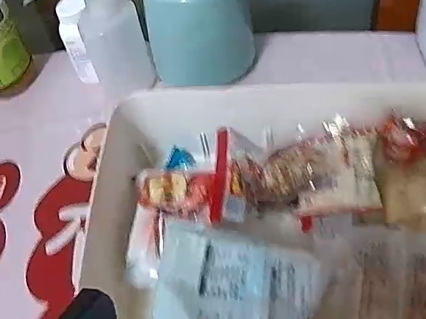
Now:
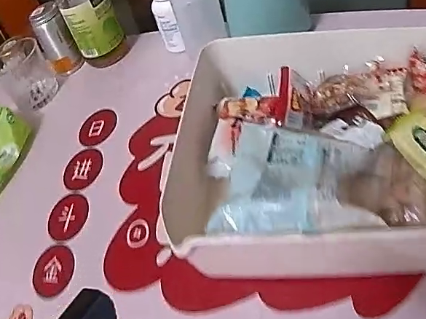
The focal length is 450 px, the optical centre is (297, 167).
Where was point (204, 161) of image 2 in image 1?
[123, 261]
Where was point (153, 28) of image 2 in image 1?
[63, 50]
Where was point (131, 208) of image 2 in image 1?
[41, 307]
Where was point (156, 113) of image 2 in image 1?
[66, 173]
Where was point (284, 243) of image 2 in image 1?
out of view
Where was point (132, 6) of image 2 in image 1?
[42, 15]
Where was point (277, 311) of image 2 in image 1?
out of view
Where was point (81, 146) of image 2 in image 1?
out of view
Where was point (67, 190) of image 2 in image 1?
out of view
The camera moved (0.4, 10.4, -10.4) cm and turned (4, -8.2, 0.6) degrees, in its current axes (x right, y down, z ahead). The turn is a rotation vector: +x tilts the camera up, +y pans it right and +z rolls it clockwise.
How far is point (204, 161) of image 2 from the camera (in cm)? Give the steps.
Match in image 1: (123, 261)
Lens distortion: too large to triangulate
Estimated depth ≈ 43.9 cm
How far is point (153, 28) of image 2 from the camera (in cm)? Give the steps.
Match in image 1: (63, 50)
Lens distortion: too large to triangulate
Estimated depth ≈ 68.9 cm
